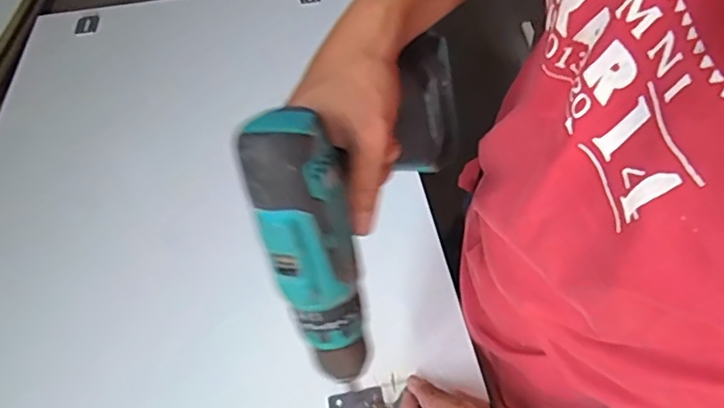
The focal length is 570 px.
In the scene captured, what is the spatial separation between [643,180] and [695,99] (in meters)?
0.043

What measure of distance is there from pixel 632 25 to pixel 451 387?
348mm

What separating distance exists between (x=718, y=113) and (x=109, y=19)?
3.060ft

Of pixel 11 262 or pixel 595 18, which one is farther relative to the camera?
pixel 11 262

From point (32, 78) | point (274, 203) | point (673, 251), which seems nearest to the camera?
point (673, 251)

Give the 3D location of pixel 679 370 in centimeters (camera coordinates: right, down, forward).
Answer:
(18.0, 9.4, 31.9)

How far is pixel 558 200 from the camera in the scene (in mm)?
309

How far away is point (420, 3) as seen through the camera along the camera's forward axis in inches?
14.81

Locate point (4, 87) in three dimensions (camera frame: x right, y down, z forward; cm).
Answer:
(-52.5, -17.1, 83.9)

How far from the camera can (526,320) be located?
1.323 feet

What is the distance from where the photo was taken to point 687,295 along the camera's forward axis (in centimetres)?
24.9

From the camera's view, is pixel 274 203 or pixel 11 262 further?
pixel 11 262

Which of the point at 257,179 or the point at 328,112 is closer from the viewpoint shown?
the point at 257,179

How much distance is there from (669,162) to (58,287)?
0.713 m

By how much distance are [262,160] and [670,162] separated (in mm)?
187

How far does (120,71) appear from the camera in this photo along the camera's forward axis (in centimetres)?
88.9

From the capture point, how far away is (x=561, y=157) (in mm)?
302

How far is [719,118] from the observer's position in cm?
21.0

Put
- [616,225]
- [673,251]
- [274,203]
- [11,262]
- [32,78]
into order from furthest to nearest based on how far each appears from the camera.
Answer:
[32,78] > [11,262] > [274,203] > [616,225] > [673,251]

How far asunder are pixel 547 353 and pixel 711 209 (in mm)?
213

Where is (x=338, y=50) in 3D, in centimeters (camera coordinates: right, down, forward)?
(-1.4, -9.5, 35.1)

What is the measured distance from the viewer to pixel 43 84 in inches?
32.83

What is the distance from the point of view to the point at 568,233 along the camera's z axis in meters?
0.306
